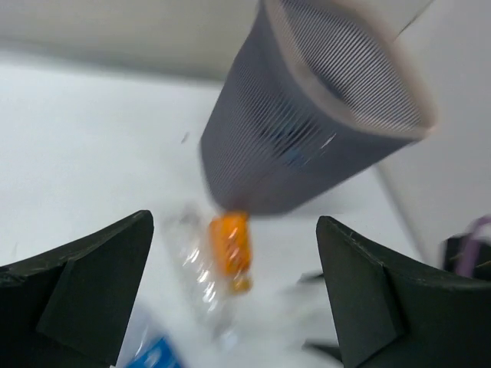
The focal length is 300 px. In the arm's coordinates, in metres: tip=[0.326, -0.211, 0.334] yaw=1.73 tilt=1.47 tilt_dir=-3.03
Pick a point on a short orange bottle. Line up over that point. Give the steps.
Short orange bottle: at (229, 229)
Where the gripper would land: (125, 318)
Offset right in the picture ≈ 0.116 m
Offset up in the picture ≈ 0.128 m
Picture right, in the arm's axes = (cos(yaw), sin(yaw)) = (cos(1.73), sin(1.73)) = (-0.159, 0.987)
Picture up, in the arm's axes = (-sin(yaw), cos(yaw)) = (-0.987, -0.159)
Move = offset right × picture right + offset up × picture up = 0.116 × (-0.159, 0.987) + 0.128 × (-0.987, -0.159) = (-0.145, 0.094) m
Target = tip + move = (0.326, -0.211) + (-0.145, 0.094) = (0.181, -0.117) m
Distance to move = √((-0.145)² + 0.094²) = 0.173 m
Lined up before the move (within 0.02 m)? 0.173 ≥ 0.02, so no
